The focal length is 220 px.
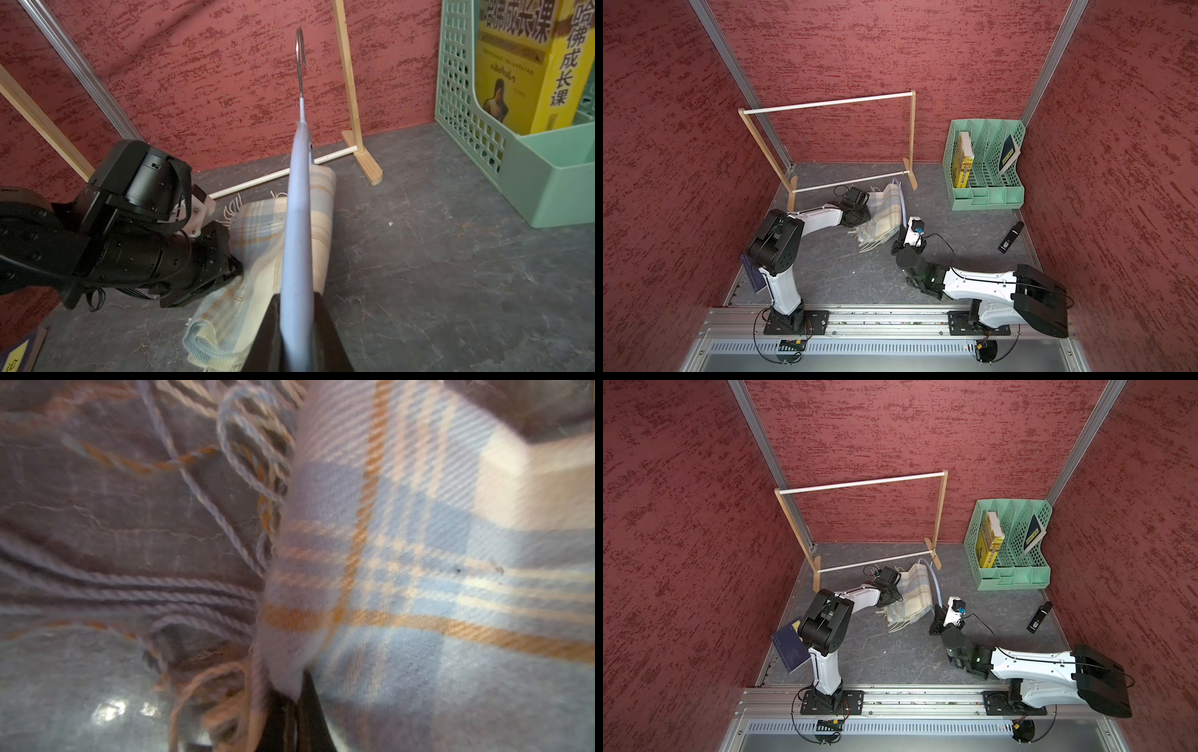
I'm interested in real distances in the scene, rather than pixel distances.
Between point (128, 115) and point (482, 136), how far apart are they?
2.924ft

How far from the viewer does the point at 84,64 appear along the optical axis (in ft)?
1.910

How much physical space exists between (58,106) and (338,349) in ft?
2.660

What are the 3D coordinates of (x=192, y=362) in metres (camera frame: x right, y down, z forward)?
(-0.127, 0.197, 0.270)

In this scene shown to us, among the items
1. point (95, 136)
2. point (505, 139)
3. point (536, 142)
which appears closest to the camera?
point (536, 142)

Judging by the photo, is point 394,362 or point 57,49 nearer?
point 394,362

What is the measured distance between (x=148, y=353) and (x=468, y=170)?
565 millimetres

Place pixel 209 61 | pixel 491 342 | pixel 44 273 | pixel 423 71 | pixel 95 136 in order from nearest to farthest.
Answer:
pixel 44 273
pixel 491 342
pixel 423 71
pixel 209 61
pixel 95 136

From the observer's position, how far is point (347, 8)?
446 mm

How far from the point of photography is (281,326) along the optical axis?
7.3 centimetres

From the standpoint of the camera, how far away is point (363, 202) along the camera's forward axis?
406mm

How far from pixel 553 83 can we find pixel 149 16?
2.396 ft

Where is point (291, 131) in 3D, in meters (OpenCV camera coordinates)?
(-0.017, -0.144, 0.629)

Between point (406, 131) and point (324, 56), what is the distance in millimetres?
253

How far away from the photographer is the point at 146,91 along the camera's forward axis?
24.36 inches

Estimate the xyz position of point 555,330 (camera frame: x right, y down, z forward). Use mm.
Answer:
(239, 125, 214)

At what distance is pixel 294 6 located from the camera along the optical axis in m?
0.455

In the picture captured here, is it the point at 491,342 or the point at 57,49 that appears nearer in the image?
the point at 491,342

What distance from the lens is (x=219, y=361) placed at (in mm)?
259

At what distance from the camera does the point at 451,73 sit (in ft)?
1.411

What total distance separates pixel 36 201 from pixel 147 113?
2.007ft

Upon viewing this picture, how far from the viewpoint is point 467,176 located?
1.239 feet

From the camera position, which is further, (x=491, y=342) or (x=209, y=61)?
(x=209, y=61)
